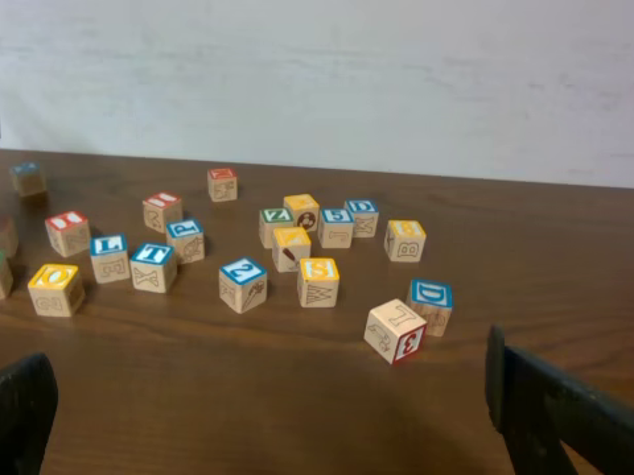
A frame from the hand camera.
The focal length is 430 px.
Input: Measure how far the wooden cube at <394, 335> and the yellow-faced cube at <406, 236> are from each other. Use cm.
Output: About 13.2 centimeters, straight-line.
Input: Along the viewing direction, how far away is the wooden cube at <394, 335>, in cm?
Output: About 30.1 centimeters.
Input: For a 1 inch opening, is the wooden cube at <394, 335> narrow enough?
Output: No
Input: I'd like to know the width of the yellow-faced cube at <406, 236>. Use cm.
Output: That'd be about 3.7 centimeters.
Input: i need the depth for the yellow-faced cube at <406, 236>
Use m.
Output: The yellow-faced cube at <406, 236> sits about 0.405 meters away.
